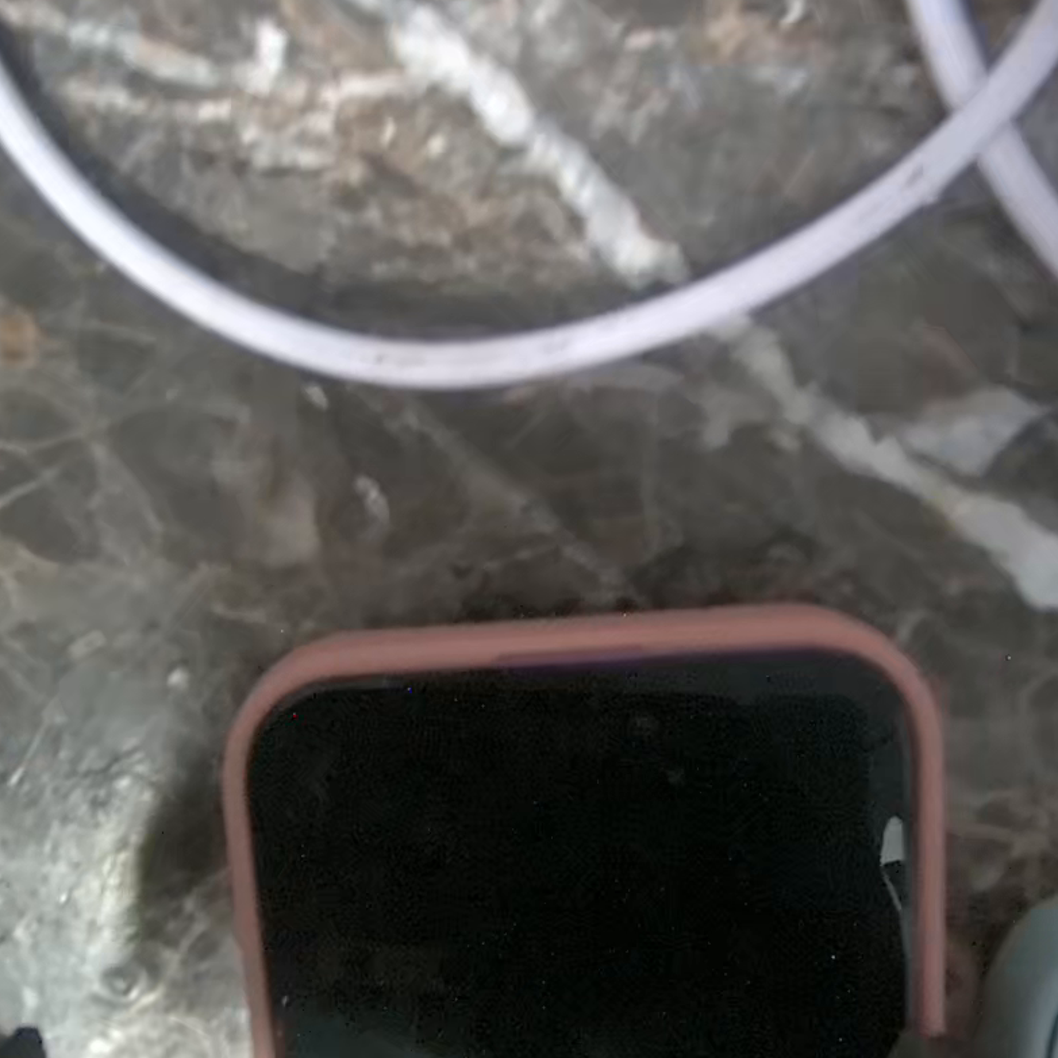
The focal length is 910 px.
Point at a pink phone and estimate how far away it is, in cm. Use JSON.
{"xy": [591, 843], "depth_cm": 9.8}
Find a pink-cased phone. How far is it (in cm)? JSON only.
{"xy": [761, 628], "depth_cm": 9.5}
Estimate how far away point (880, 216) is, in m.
0.093
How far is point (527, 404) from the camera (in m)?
0.100
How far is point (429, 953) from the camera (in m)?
0.101
